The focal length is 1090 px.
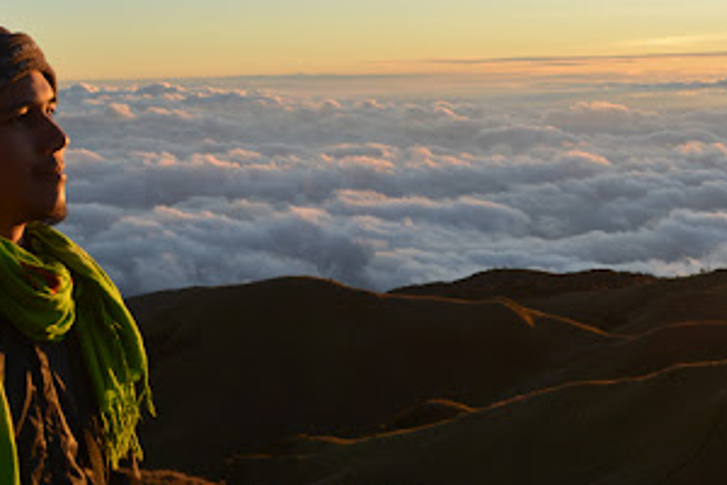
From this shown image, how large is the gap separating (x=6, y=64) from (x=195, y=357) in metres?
72.9

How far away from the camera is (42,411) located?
353 centimetres

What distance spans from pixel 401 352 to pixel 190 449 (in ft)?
47.2

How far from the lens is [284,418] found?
6794cm

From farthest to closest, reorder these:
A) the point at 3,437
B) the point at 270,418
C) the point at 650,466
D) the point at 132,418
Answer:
the point at 270,418 > the point at 650,466 > the point at 132,418 > the point at 3,437

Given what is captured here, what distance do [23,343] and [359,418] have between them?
63.9 meters

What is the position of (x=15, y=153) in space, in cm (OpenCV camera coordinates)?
(-104, -27, 341)

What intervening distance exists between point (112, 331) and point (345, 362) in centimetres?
6777

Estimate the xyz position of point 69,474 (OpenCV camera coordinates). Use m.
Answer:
(-0.90, 0.71, 3.59)

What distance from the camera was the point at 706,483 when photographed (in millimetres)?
29545

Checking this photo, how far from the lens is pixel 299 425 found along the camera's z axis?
6703cm

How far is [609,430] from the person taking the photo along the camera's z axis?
34650mm

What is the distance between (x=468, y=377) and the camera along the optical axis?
67.4 m

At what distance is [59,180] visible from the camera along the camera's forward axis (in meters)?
3.52

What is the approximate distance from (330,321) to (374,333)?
3.56m

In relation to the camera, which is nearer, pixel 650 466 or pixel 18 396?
pixel 18 396

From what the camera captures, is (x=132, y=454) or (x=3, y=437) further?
(x=132, y=454)

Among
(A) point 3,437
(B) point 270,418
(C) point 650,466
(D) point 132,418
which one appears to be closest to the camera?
(A) point 3,437

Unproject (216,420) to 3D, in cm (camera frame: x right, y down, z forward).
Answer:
(-866, 1065, 6844)

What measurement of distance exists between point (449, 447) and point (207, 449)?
3040 cm

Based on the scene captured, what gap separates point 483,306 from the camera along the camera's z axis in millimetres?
73265

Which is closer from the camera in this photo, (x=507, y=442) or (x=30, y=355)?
(x=30, y=355)

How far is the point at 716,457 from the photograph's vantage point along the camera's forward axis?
100ft
